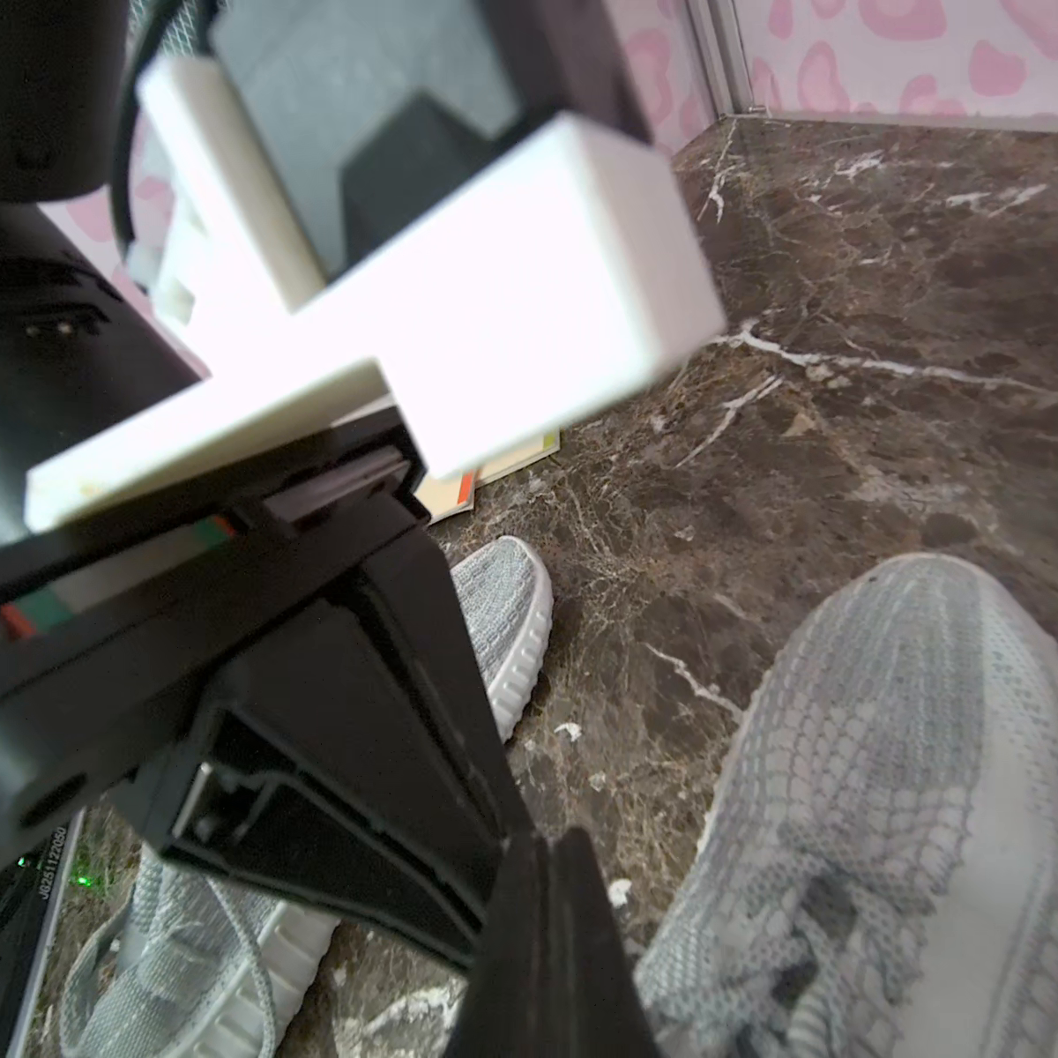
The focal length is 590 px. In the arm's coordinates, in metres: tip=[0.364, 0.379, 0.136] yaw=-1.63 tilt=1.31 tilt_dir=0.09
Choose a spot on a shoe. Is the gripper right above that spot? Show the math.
Shoe: pixel (905, 909)
Where the gripper would land: (739, 1017)
Gap right in the picture ≈ 0.051 m
Gap up in the picture ≈ 0.009 m
Picture right, in the arm's axes = (cos(yaw), sin(yaw)) = (cos(-1.63), sin(-1.63)) = (-0.059, -0.998)
Picture up, in the arm's axes = (-sin(yaw), cos(yaw)) = (0.998, -0.059)
Move = gap right × picture right + gap up × picture up = 0.051 × (-0.059, -0.998) + 0.009 × (0.998, -0.059) = (0.006, -0.051) m
Target = tip + move = (0.364, 0.379) + (0.006, -0.051) = (0.370, 0.328) m
Length of the move = √(0.006² + (-0.051)²) = 0.051 m
Lined up (within 0.02 m)? 0.051 ≥ 0.02, so no
